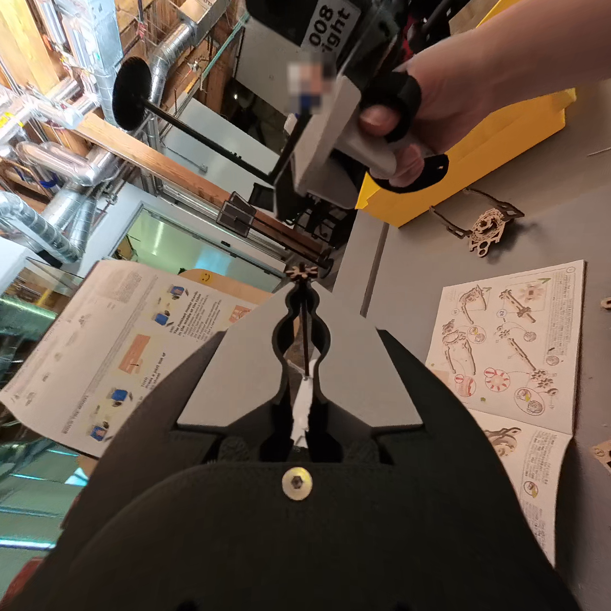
(1) For the partly built wooden assembly @ (486, 228) and the small wooden gear @ (300, 273), whose distance to the camera is larger?
Solution: The partly built wooden assembly.
(2) Seen from the camera, which is farther off, the open instruction booklet @ (509, 347) or the yellow bin @ (463, 158)?
Solution: The yellow bin.
(3) Which is the more distant of the surface at (549, 123) and the surface at (507, 511)?
Solution: The surface at (549, 123).
(4) For this image, determine the depth of the surface at (137, 10).
Solution: 2.974 m.
(5) Which is nearer to the camera, would you say: the surface at (102, 3) or the surface at (562, 216)?
Solution: The surface at (562, 216).
(6) At what distance from the camera does the surface at (126, 25) appear?
Solution: 2.902 m.
(7) Depth estimate for the surface at (265, 417), please.
Solution: 0.069 m.
(8) how far apart the partly built wooden assembly @ (486, 228) and the yellow bin @ (463, 158)
Solution: 0.122 m.
